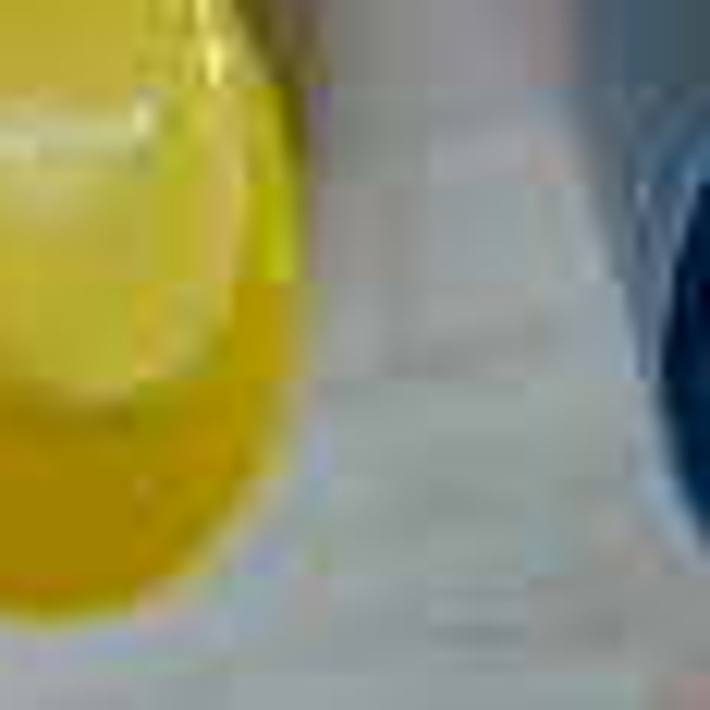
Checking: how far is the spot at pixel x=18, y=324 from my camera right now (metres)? around 0.359 metres
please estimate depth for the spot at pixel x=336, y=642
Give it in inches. around 15.4 inches
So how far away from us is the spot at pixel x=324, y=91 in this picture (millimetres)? around 349 millimetres
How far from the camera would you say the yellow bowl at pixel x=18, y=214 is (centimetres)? around 35.4 centimetres
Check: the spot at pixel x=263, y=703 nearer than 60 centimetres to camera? yes
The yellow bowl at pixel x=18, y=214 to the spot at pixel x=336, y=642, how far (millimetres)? around 116 millimetres
